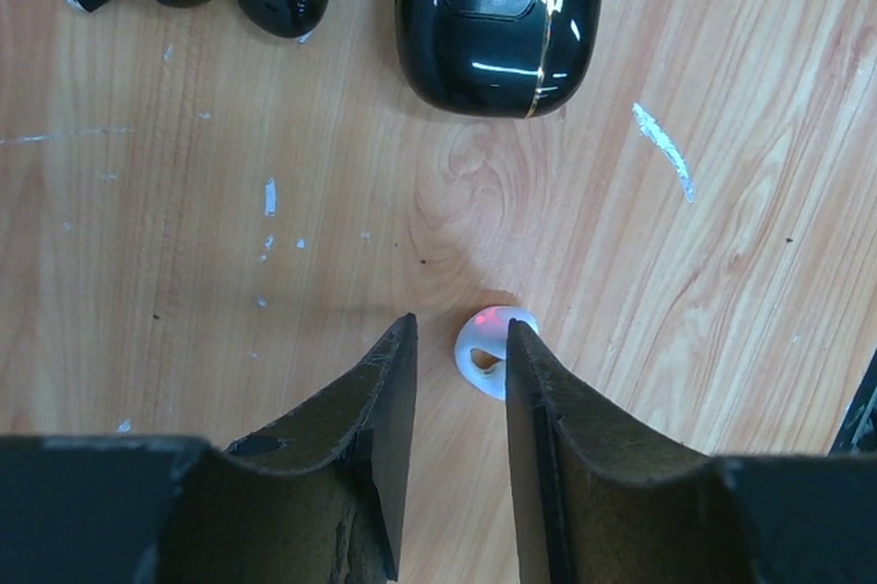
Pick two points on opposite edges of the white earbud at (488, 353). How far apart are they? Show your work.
Real size ≈ 2.5 cm
Edges: (473, 385), (511, 306)
Size in the image = √((511 − 473)² + (385 − 306)²) = 88 px
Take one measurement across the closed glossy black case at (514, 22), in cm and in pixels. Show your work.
Real size ≈ 4.4 cm
Edges: (397, 22), (598, 22)
Size in the image = 598 − 397 = 201 px
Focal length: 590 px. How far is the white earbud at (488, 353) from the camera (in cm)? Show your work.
Depth = focal length × real size / size in the image = 590 × 2.5 / 88 = 16.8 cm
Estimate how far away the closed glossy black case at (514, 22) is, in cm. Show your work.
Depth = focal length × real size / size in the image = 590 × 4.4 / 201 = 12.9 cm
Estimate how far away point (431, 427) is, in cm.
17.3
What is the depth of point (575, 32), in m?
0.127
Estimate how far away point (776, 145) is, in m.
0.174
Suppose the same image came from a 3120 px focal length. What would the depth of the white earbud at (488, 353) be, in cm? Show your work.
Depth = focal length × real size / size in the image = 3120 × 2.5 / 88 = 88.6 cm
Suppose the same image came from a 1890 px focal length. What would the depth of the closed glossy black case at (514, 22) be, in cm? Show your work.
Depth = focal length × real size / size in the image = 1890 × 4.4 / 201 = 41.4 cm
